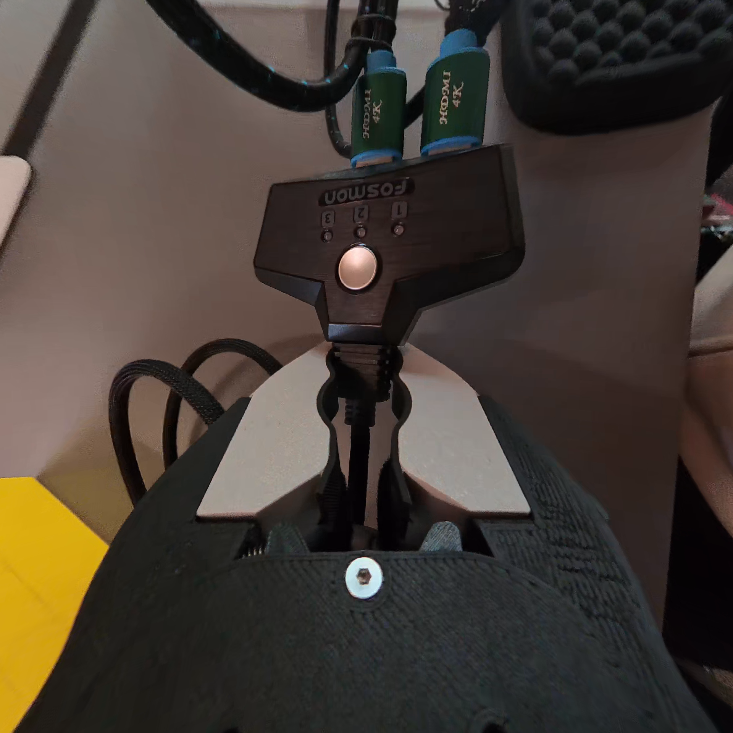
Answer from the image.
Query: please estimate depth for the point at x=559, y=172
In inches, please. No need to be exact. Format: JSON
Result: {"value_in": 7}
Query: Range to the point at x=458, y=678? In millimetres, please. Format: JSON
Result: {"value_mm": 40}
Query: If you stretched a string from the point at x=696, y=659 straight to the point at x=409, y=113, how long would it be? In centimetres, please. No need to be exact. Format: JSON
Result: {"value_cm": 33}
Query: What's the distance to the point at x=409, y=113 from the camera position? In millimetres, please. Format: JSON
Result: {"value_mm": 119}
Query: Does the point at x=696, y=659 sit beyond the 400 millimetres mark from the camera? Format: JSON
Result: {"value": false}
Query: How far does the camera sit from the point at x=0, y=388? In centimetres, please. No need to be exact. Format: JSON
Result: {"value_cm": 26}
